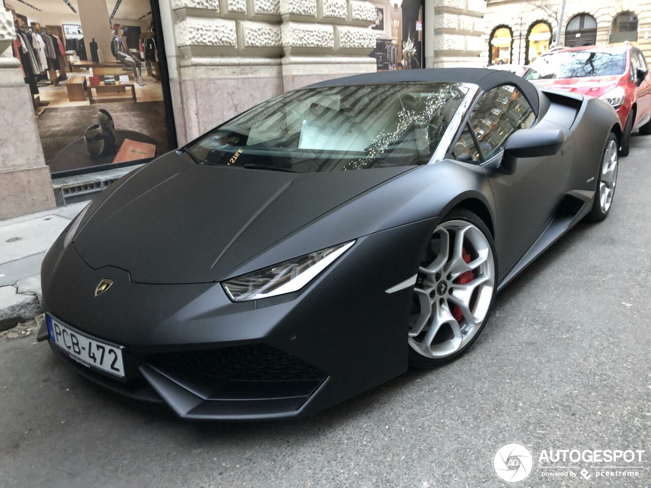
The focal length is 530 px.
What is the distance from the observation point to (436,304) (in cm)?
212

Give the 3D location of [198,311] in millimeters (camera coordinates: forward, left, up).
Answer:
(1611, 388, -207)

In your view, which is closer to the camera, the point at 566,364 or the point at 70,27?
the point at 566,364

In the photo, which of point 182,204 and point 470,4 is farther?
point 470,4

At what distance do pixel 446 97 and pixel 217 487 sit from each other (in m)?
1.92

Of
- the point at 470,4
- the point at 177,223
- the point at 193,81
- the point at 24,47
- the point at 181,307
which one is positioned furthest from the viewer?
the point at 470,4

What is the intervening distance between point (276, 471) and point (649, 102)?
8514mm

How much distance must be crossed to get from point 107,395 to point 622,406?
6.29 feet

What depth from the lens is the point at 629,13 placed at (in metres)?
30.6

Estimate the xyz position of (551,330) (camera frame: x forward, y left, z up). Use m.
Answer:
(2.48, -1.06, -0.41)

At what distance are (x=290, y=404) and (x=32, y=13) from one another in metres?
5.29

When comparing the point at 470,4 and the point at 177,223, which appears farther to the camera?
the point at 470,4

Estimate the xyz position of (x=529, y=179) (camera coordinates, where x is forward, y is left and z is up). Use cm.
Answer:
(268, -104, 33)

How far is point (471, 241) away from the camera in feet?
7.39

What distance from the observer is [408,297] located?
1882 mm

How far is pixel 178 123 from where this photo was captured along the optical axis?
21.2 feet

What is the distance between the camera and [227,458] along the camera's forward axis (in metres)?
1.72

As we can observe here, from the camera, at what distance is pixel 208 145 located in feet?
9.25

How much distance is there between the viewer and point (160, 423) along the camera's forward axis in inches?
74.5

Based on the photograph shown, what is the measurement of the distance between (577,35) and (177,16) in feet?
112

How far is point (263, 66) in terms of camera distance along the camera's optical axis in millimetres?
6918

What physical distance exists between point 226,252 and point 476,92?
5.02 feet

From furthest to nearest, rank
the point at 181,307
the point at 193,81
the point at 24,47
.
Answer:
the point at 193,81 > the point at 24,47 > the point at 181,307
